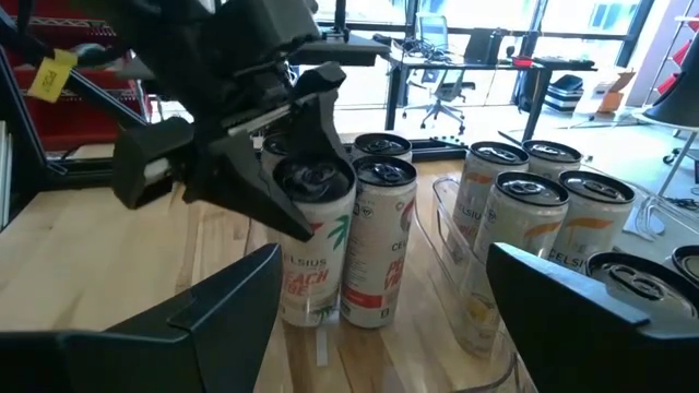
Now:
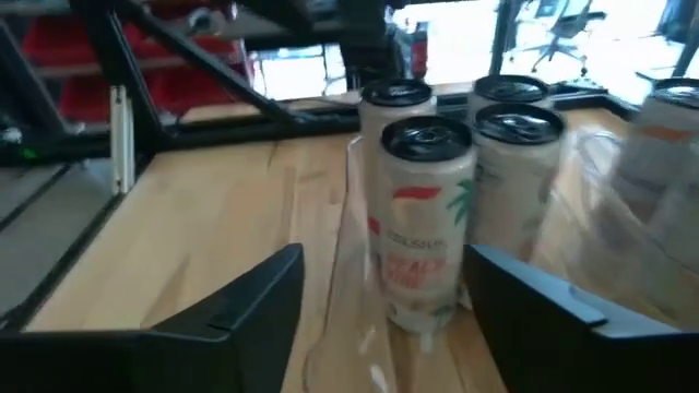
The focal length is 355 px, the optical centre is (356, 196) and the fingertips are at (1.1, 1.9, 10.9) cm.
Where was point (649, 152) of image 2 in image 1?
[473, 191]
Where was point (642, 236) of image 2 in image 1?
[468, 251]
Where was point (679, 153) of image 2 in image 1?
[489, 192]
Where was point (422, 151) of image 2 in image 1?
[311, 190]
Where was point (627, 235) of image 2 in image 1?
[462, 251]
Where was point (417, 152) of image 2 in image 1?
[308, 190]
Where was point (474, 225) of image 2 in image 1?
[351, 248]
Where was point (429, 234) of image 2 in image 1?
[312, 255]
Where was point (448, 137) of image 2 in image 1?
[335, 177]
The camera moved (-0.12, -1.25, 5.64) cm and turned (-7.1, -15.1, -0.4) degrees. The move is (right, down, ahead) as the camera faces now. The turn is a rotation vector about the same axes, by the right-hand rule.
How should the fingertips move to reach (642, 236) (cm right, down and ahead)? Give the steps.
Match in image 1: (468, 251)
Lens distortion: small
Without the rotation = (468, 251) rotated by (7.1, 15.1, 0.4) degrees = (581, 212)
Parallax in x = 581 − 642 = -61 px
Pixels from centre = 581 − 356 = 225 px
Depth = (focal length × move right − pixels from centre × move ahead) / parallax = (355 × (-0.12) − 225 × 5.64) / (-61) = (-42.6 − 1269) / (-61) = -1311.6 / (-61) = 21.5 cm
Right of the camera ≈ 17.5 cm
Down from the camera ≈ 2.5 cm
Offset = (right, down, depth) − fingertips = (17.5, 2.5, 21.5) − (1.1, 1.9, 10.9) = (16.4, 0.6, 10.6) cm
Is that point where the fingertips would close? no
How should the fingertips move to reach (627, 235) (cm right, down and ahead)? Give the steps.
Match in image 1: (462, 251)
Lens distortion: small
Without the rotation = (462, 251) rotated by (7.1, 15.1, 0.4) degrees = (573, 212)
Parallax in x = 573 − 627 = -54 px
Pixels from centre = 573 − 356 = 217 px
Depth = (focal length × move right − pixels from centre × move ahead) / parallax = (355 × (-0.12) − 217 × 5.64) / (-54) = (-42.6 − 1223.88) / (-54) = -1266.48 / (-54) = 23.5 cm
Right of the camera ≈ 18.2 cm
Down from the camera ≈ 2.6 cm
Offset = (right, down, depth) − fingertips = (18.2, 2.6, 23.5) − (1.1, 1.9, 10.9) = (17.1, 0.7, 12.6) cm
Is that point where the fingertips would close? no
